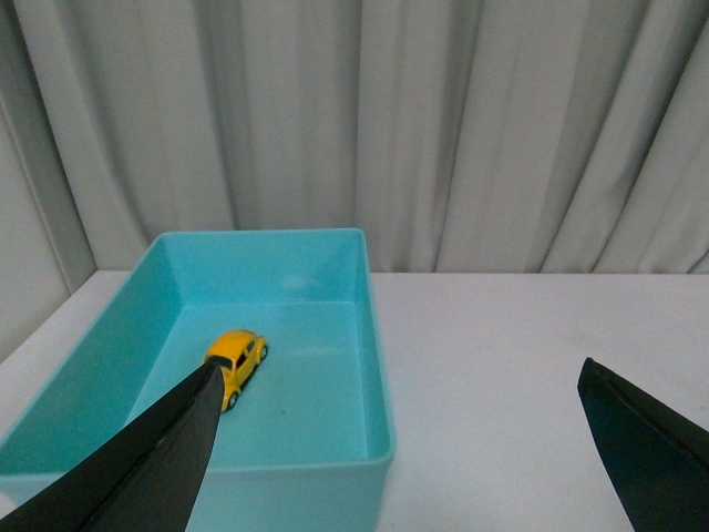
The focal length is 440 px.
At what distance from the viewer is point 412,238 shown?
549 mm

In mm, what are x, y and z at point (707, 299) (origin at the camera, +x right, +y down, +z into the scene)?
(477, 37, 592)

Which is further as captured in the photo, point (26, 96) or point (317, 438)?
point (26, 96)

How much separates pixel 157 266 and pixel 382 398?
1.044 ft

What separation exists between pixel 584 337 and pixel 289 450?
0.36m

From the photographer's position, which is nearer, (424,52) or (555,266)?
(424,52)

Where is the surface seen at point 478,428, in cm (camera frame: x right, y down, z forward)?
(11.2, 14.1, 39.8)

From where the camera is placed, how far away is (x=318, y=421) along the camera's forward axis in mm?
397

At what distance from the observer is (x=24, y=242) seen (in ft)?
1.64

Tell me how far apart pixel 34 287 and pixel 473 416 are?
51.2 centimetres

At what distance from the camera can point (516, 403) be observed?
422 mm

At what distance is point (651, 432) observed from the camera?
3.08 inches

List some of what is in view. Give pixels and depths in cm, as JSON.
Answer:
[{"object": "teal bin", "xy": [379, 367], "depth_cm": 30.4}, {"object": "beetle", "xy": [236, 359], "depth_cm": 39.7}]

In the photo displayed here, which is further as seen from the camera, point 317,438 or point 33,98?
point 33,98

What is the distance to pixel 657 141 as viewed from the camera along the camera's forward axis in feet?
1.60

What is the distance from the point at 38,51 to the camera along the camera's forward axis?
437 millimetres

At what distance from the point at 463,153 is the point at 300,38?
0.680ft

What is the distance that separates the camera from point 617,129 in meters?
0.48
